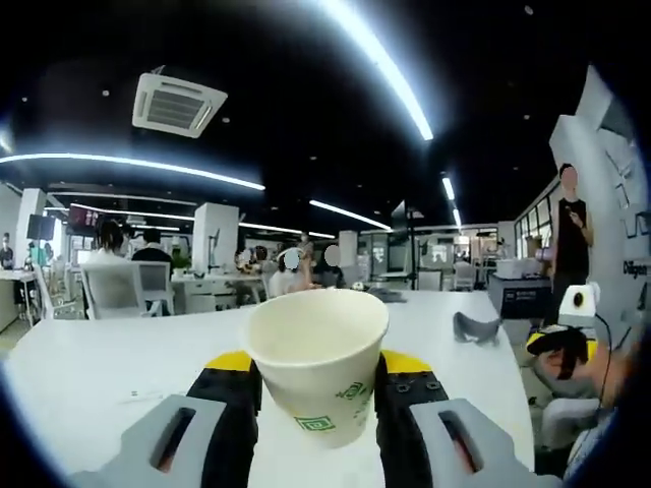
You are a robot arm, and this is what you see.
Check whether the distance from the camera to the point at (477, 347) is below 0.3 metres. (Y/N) N.
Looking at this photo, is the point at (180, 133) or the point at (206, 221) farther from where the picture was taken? The point at (206, 221).
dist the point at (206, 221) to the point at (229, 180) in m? Approximately 1.74 metres.
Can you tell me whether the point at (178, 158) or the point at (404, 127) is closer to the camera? The point at (404, 127).
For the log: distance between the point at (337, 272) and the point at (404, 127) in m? Approximately 2.10 metres.
